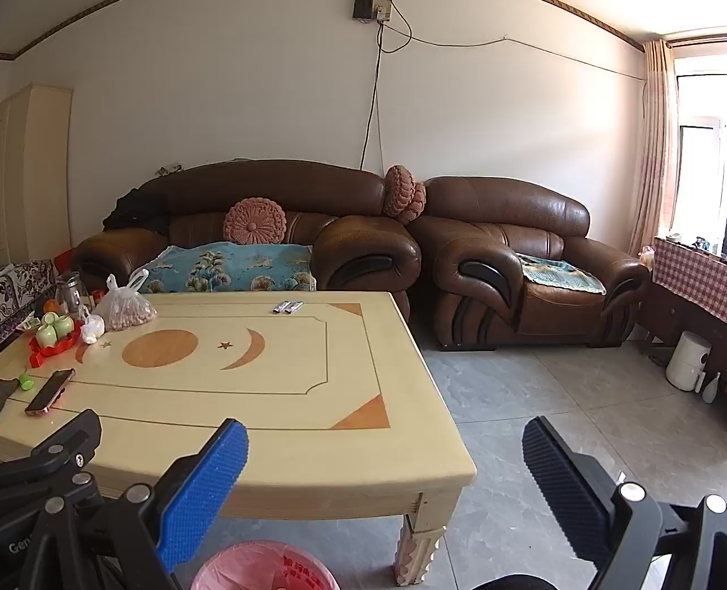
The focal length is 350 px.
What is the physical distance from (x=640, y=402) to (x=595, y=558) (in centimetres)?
186.3

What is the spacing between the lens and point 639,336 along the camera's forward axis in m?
1.97

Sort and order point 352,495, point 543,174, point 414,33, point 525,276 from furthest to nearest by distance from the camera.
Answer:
point 543,174 → point 414,33 → point 525,276 → point 352,495

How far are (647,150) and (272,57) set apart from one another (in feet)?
10.22

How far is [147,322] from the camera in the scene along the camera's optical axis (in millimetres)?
861

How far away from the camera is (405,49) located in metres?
1.95

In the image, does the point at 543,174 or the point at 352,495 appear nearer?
the point at 352,495

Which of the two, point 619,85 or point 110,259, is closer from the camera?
point 110,259

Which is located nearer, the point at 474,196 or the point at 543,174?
the point at 474,196

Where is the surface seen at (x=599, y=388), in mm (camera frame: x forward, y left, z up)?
(1406, -1199, -454)

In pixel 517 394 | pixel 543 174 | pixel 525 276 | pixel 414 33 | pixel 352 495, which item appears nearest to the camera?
pixel 352 495

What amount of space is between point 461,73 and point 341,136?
0.99m

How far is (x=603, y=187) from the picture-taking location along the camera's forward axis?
2331 mm

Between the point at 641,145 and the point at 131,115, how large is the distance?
13.968 ft

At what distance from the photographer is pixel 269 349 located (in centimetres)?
76.4

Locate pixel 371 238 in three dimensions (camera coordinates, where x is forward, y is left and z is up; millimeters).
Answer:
(1499, -35, 250)

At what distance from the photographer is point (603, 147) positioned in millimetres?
2216

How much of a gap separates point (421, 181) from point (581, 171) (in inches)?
54.48

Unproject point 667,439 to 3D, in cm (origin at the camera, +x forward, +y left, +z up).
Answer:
(98.5, -135.5, -61.8)

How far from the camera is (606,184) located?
2323mm

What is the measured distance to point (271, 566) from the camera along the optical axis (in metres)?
0.48

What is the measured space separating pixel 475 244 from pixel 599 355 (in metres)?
1.11

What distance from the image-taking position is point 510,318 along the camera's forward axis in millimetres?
1673
